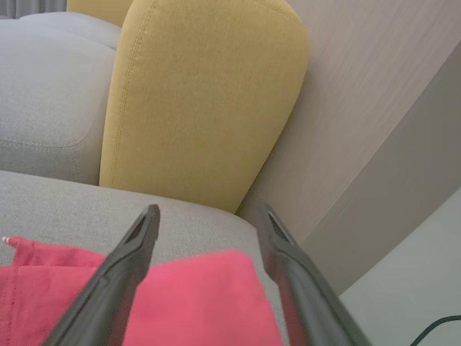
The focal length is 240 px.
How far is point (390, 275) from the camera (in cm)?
47.8
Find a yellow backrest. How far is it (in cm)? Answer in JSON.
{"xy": [209, 72], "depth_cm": 33.9}
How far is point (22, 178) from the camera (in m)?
0.306
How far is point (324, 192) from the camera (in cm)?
36.5
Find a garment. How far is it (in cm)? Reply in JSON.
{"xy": [23, 296], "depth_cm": 15.8}
